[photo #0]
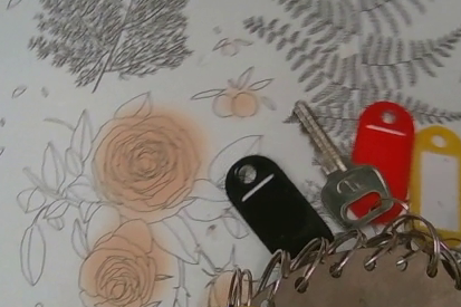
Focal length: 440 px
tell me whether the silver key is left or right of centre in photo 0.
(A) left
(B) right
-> (B)
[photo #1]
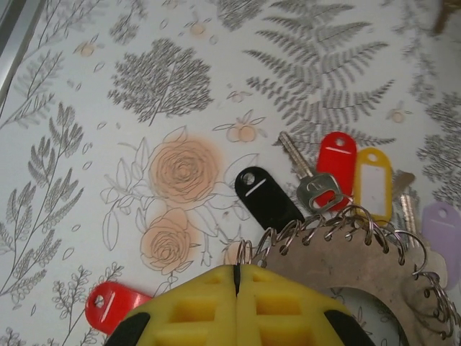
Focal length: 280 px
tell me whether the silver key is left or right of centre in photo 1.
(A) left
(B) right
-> (B)
